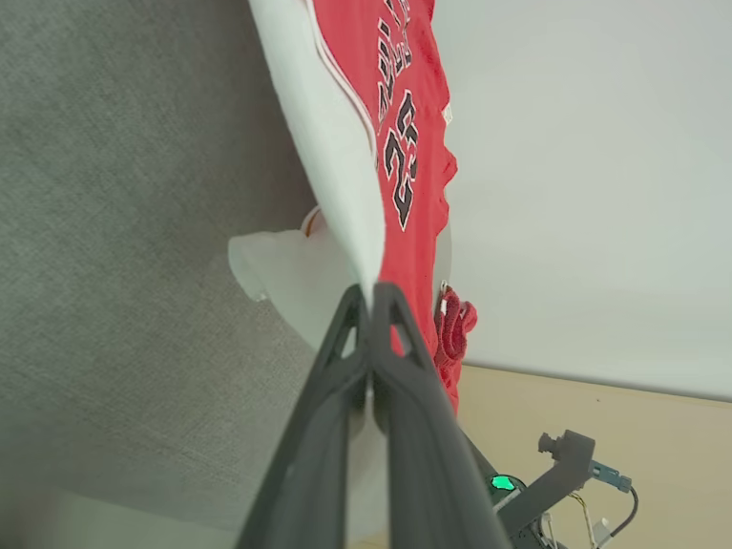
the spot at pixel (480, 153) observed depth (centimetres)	79.4
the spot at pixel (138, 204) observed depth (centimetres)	18.0
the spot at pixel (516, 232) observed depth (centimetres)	90.7
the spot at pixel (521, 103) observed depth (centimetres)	71.7
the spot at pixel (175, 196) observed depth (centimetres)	19.5
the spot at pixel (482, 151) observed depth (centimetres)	79.4
